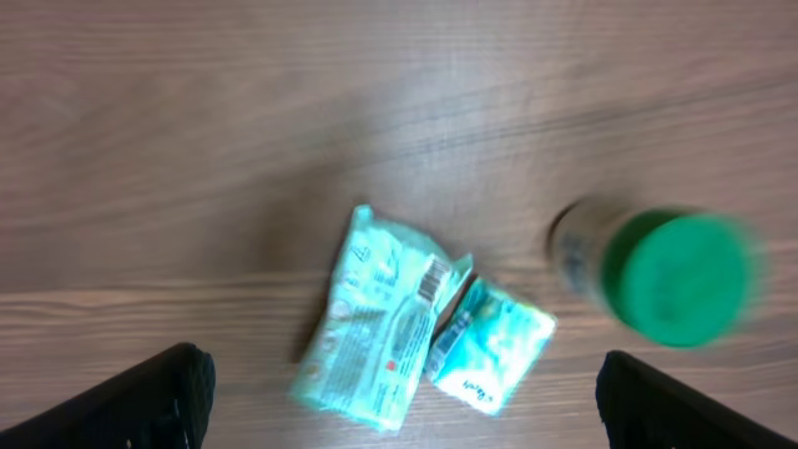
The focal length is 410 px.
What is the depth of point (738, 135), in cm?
27.0
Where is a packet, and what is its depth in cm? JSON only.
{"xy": [397, 278], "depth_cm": 24.4}
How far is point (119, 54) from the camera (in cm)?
23.6
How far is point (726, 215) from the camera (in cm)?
27.7
